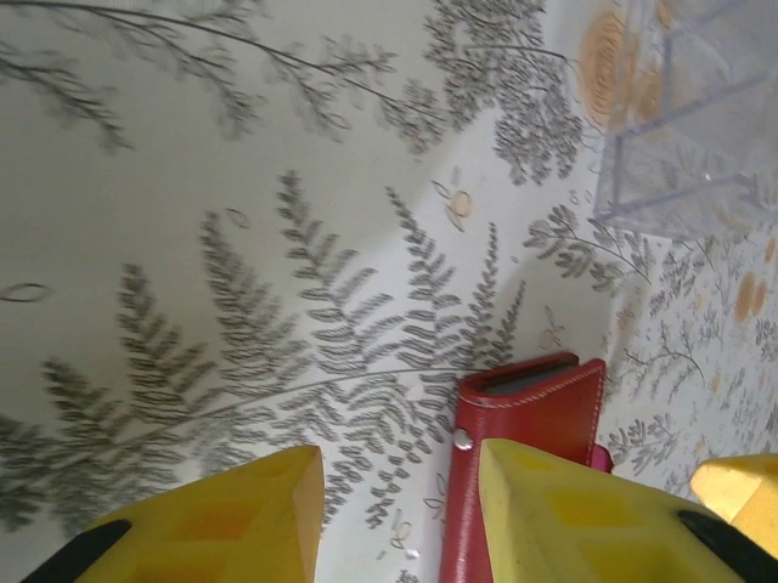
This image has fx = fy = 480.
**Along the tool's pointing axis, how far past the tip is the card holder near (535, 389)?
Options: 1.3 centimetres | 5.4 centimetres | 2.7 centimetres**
5.4 centimetres

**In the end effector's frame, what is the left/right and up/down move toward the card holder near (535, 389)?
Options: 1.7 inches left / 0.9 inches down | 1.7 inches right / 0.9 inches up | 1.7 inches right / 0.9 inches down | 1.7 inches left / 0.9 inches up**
1.7 inches right / 0.9 inches down

